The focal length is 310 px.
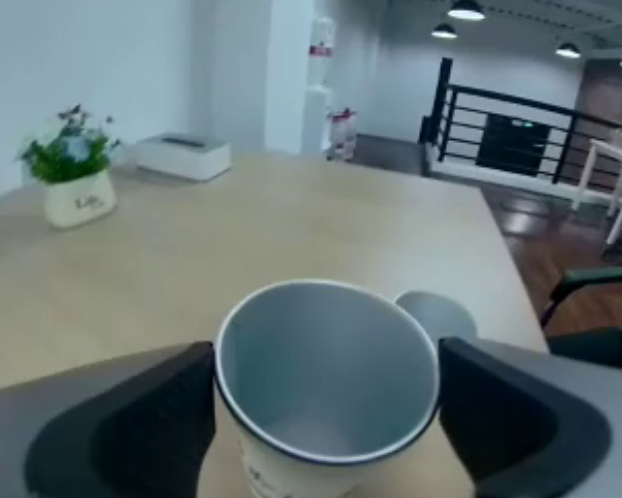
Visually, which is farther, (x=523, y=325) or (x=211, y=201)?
(x=211, y=201)

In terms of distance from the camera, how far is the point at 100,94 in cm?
65.4

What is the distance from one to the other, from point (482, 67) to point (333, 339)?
18.262 ft

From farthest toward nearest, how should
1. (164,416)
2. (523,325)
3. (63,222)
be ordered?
(63,222), (523,325), (164,416)

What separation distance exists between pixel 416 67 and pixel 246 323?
528.3cm

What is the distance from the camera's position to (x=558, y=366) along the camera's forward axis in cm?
7.6

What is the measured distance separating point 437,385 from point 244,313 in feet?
0.26

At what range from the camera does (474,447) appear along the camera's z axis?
0.321ft

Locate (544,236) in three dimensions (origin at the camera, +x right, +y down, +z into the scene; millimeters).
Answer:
(1852, -27, 2158)

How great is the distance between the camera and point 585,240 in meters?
2.14

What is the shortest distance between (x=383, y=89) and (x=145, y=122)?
14.824 feet

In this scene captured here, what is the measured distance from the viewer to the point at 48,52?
0.47 m

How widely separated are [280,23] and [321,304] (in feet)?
3.99

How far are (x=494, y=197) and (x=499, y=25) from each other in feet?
10.81

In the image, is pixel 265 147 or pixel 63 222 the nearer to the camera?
pixel 63 222

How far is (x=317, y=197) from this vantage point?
25.22 inches

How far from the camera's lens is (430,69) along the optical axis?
13.739ft

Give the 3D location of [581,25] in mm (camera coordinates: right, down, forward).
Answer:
(4305, -3250, 3097)

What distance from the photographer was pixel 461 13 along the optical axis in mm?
2980

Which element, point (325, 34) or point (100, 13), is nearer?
point (100, 13)

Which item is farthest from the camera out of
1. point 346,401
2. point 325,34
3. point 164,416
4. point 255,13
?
point 325,34

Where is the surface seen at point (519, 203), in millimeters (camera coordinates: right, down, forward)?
(2055, -376, 2713)

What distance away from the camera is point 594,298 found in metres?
1.52
